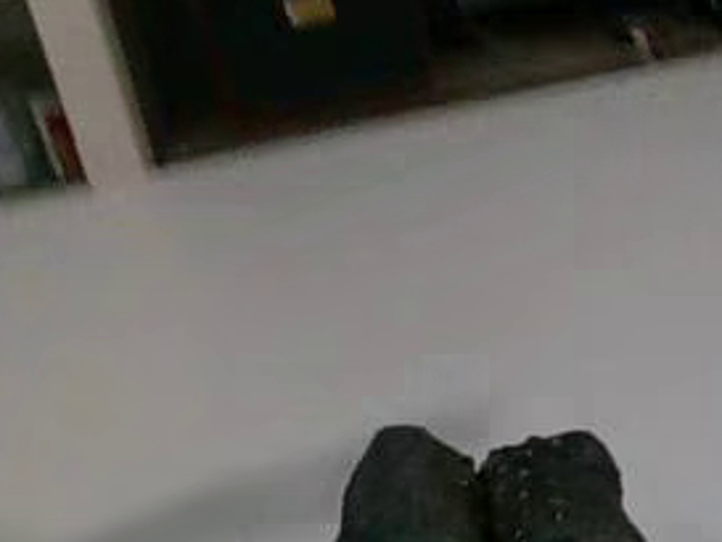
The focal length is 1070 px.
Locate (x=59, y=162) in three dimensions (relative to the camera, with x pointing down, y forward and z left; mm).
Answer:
(-106, 1118, 303)

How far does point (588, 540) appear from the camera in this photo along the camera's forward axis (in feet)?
0.238

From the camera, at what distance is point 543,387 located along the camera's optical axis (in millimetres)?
336

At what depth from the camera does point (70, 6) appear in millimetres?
1003

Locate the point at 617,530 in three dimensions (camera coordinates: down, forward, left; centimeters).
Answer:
(1.9, 7.6, -1.9)

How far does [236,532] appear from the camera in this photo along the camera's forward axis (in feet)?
0.984

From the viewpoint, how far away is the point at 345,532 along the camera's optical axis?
0.081 m

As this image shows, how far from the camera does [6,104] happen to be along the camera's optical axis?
109.6cm

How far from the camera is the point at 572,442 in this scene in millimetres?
92

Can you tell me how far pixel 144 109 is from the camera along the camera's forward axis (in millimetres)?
1063

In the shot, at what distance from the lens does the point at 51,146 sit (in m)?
1.112
